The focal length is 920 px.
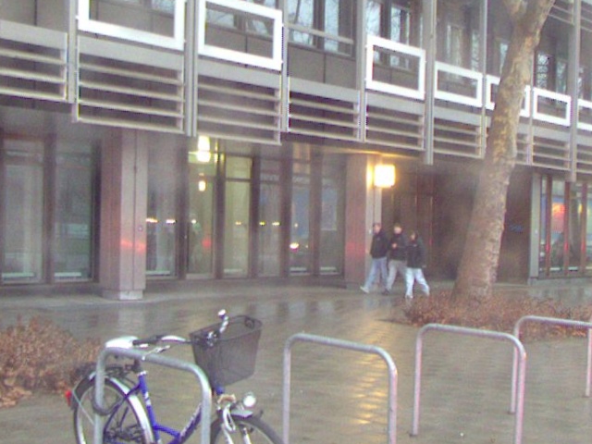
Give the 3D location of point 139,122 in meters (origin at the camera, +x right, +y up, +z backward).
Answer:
(-2.60, 1.59, -15.06)

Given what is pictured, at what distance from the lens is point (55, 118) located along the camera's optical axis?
16.6 metres

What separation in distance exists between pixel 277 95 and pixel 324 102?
4.69 feet

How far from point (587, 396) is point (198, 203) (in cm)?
1654

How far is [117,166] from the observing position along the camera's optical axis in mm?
16781

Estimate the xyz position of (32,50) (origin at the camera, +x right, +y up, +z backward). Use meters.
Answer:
(-3.98, 2.49, -13.57)

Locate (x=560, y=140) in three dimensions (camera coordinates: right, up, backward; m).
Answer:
(7.85, 2.34, -28.78)

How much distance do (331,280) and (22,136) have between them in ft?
29.9

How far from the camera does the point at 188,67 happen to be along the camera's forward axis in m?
15.8

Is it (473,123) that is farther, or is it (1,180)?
(473,123)

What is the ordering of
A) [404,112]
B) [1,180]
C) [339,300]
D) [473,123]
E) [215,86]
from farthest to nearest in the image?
1. [473,123]
2. [404,112]
3. [1,180]
4. [339,300]
5. [215,86]

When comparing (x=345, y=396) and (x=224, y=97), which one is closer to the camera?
(x=345, y=396)

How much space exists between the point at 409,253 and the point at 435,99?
345 cm

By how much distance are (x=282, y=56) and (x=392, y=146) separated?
5430 mm

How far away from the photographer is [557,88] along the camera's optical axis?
29.1 meters

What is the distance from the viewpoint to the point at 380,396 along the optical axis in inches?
336

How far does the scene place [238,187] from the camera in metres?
23.7

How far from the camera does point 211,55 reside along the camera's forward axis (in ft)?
58.1

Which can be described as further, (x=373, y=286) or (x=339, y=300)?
(x=373, y=286)

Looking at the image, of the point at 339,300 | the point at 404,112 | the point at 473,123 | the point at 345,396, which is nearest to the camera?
the point at 345,396

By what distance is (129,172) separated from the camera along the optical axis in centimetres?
1667

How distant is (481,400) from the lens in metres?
8.57

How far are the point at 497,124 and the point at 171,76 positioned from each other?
554cm
